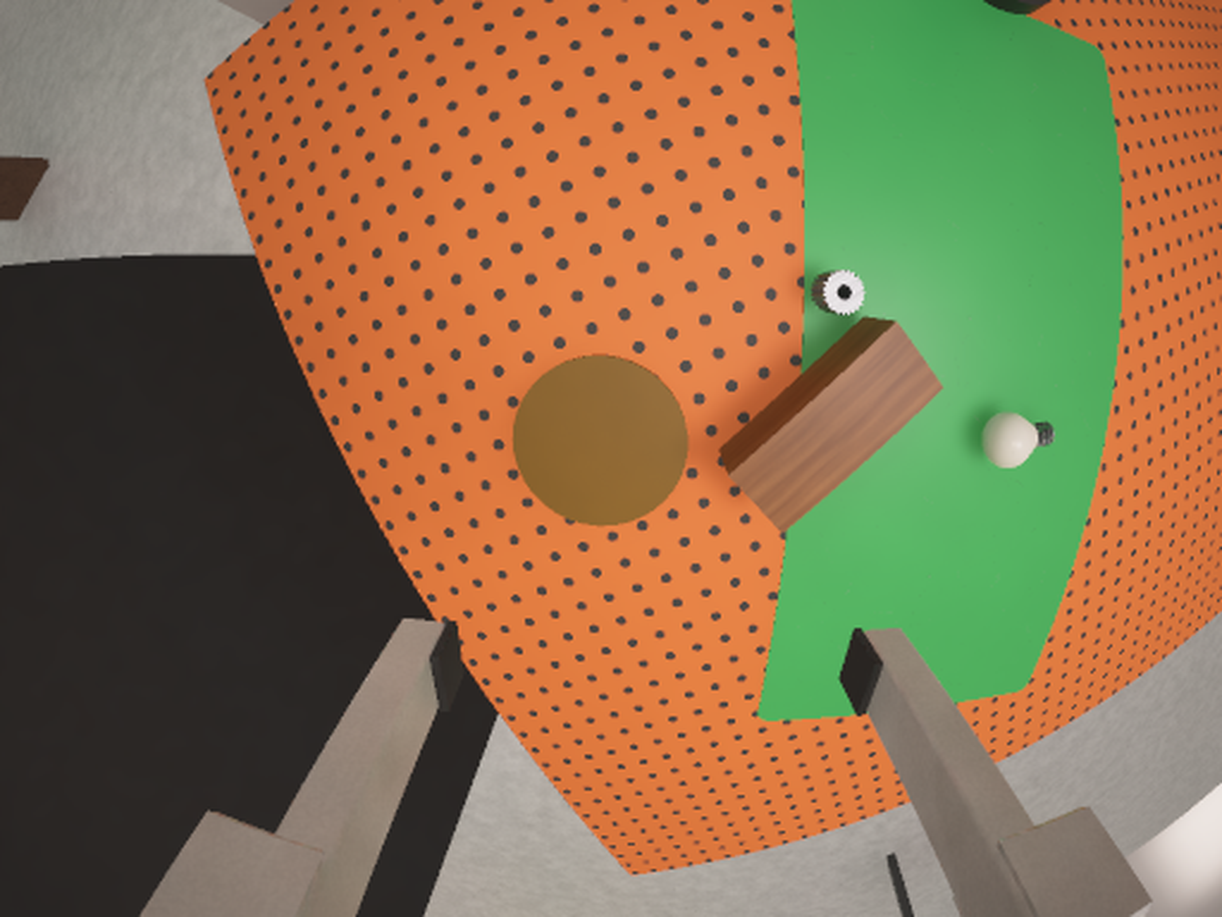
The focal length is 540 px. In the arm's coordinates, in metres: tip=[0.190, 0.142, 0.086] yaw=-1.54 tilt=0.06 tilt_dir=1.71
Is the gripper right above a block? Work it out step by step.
Block: pixel (829, 421)
Where the gripper would land: (660, 442)
Gap right in the picture ≈ 0.074 m
Gap up in the picture ≈ 0.025 m
Picture right, in the arm's axes = (cos(yaw), sin(yaw)) = (cos(-1.54), sin(-1.54)) = (0.031, -1.000)
Picture up, in the arm's axes = (-sin(yaw), cos(yaw)) = (1.000, 0.031)
Move = gap right * picture right + gap up * picture up = 0.074 * (0.031, -1.000) + 0.025 * (1.000, 0.031) = (0.027, -0.073) m
Target = tip + move = (0.190, 0.142) + (0.027, -0.073) = (0.217, 0.069) m
Length of the move = sqrt(0.027^2 + (-0.073)^2) = 0.078 m
Lined up (within 0.02 m)? 0.078 >= 0.02, so no
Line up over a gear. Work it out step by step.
Gear: pixel (846, 292)
Where the gripper would land: (660, 442)
Gap right in the picture ≈ 0.086 m
Gap up in the picture ≈ 0.082 m
Picture right, in the arm's axes = (cos(yaw), sin(yaw)) = (cos(-1.54), sin(-1.54)) = (0.031, -1.000)
Picture up, in the arm's axes = (-sin(yaw), cos(yaw)) = (1.000, 0.031)
Move = gap right * picture right + gap up * picture up = 0.086 * (0.031, -1.000) + 0.082 * (1.000, 0.031) = (0.085, -0.083) m
Target = tip + move = (0.190, 0.142) + (0.085, -0.083) = (0.275, 0.059) m
Length of the move = sqrt(0.085^2 + (-0.083)^2) = 0.119 m
Lined up already (within 0.02 m)? 0.119 >= 0.02, so no
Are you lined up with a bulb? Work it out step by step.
Bulb: pixel (1013, 438)
Where the gripper would land: (660, 442)
Gap right in the picture ≈ 0.190 m
Gap up in the picture ≈ 0.021 m
Picture right, in the arm's axes = (cos(yaw), sin(yaw)) = (cos(-1.54), sin(-1.54)) = (0.031, -1.000)
Picture up, in the arm's axes = (-sin(yaw), cos(yaw)) = (1.000, 0.031)
Move = gap right * picture right + gap up * picture up = 0.190 * (0.031, -1.000) + 0.021 * (1.000, 0.031) = (0.027, -0.189) m
Target = tip + move = (0.190, 0.142) + (0.027, -0.189) = (0.217, -0.047) m
Length of the move = sqrt(0.027^2 + (-0.189)^2) = 0.191 m
Lined up (within 0.02 m)? 0.191 >= 0.02, so no
